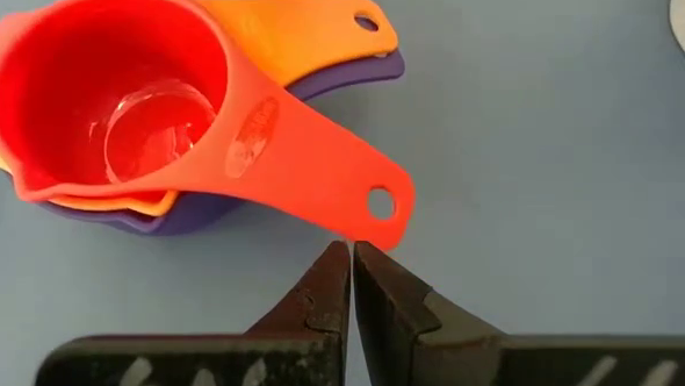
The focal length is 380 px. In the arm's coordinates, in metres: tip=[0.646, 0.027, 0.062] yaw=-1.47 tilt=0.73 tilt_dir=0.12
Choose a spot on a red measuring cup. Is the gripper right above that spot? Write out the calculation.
Red measuring cup: at (106, 94)
Spot straight below the gripper: (343, 282)
Gap right in the image: about -0.091 m
Gap up in the image: about 0.064 m
Image right, in the arm's axes = (cos(yaw), sin(yaw)) = (cos(-1.47), sin(-1.47)) = (0.101, -0.995)
Image up, in the arm's axes = (-sin(yaw), cos(yaw)) = (0.995, 0.101)
Move = gap right * image right + gap up * image up = -0.091 * (0.101, -0.995) + 0.064 * (0.995, 0.101) = (0.054, 0.097) m
New position = tip + move = (0.646, 0.027) + (0.054, 0.097) = (0.700, 0.124) m
Length of the move = sqrt(0.054^2 + 0.097^2) = 0.111 m
Lined up (within 0.02 m)? 0.111 >= 0.02, so no
